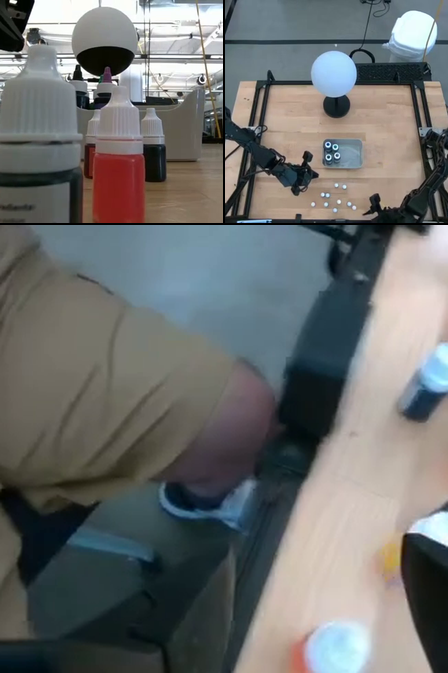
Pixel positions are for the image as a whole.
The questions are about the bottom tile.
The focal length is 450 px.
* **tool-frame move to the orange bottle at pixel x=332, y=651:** right: 0.2 inches, then down: 1.6 inches, then forward: 0.4 inches
